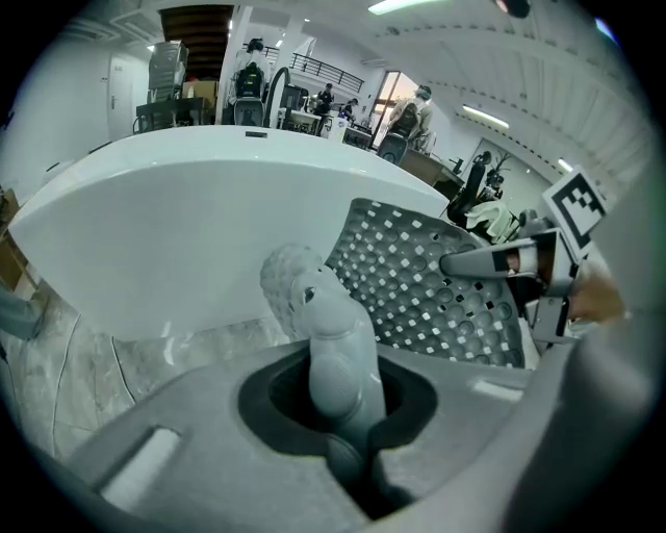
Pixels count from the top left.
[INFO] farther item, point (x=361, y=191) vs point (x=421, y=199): point (x=421, y=199)
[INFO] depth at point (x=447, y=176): 125.2 cm
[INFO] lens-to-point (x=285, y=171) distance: 23.5 cm
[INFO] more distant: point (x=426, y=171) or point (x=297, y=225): point (x=426, y=171)
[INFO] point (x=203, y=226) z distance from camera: 23.3 cm
